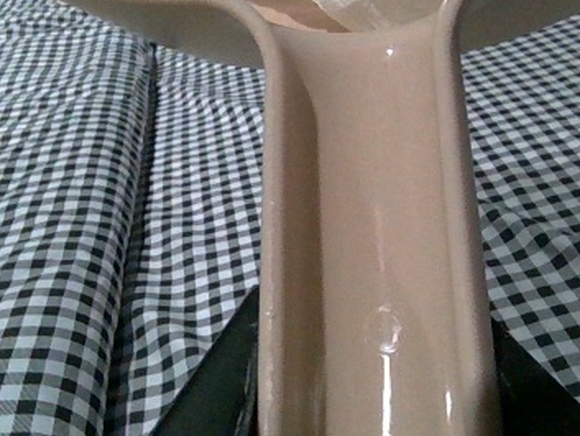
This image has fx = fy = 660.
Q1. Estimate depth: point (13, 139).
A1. 72.6 cm

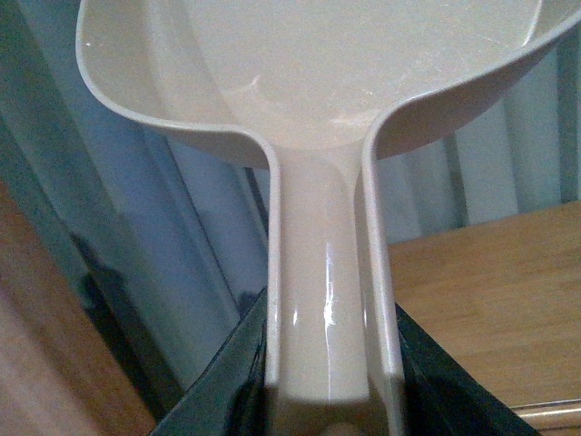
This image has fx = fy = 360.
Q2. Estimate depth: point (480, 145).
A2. 63.9 cm

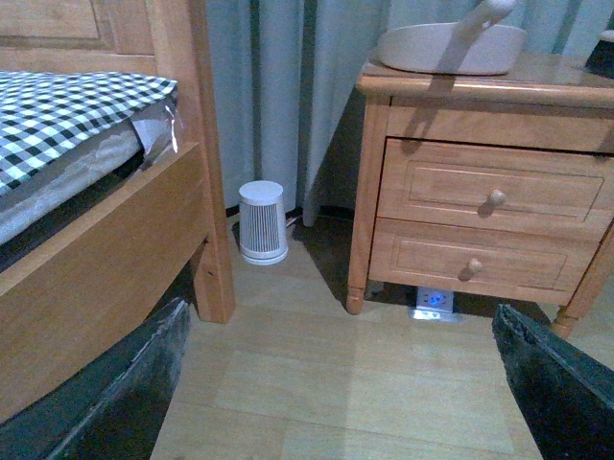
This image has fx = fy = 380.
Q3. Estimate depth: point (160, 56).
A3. 50.5 cm

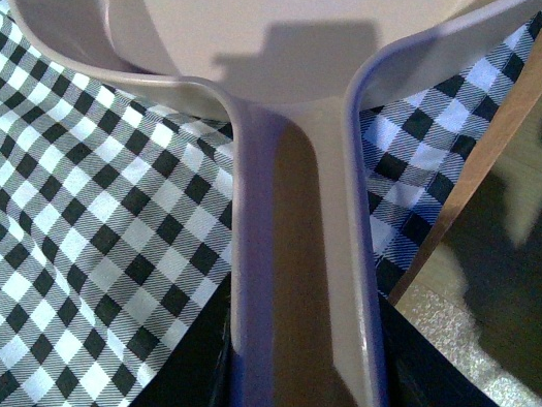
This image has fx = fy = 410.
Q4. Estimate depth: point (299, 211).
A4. 9.7 cm

